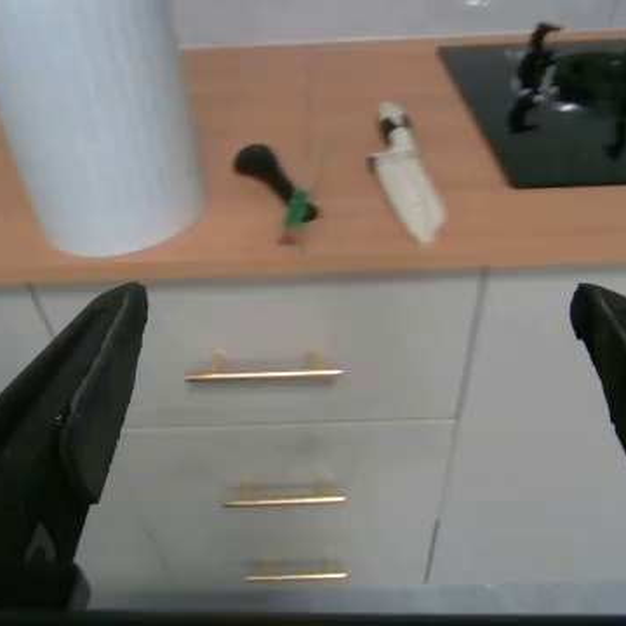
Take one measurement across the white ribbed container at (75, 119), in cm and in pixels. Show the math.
Actual span ~ 13.0 cm
Edges: (6, 134), (186, 96)
Span in the image = sqrt((186 - 6)**2 + (134 - 96)**2) = 184 px
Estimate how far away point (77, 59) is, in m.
0.36
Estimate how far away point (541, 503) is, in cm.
71.3
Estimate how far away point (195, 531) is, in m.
0.76
